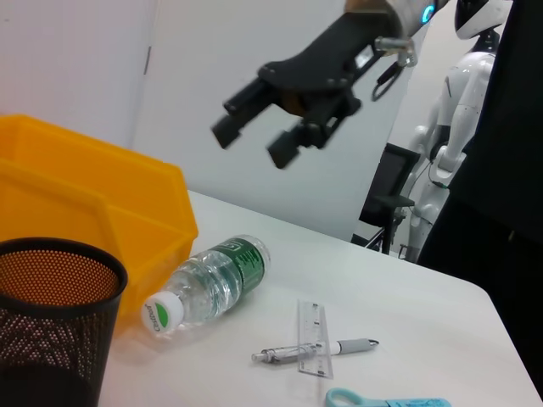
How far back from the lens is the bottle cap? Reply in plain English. The bottle cap sits about 412 mm away.
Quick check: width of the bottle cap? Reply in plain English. 34 mm
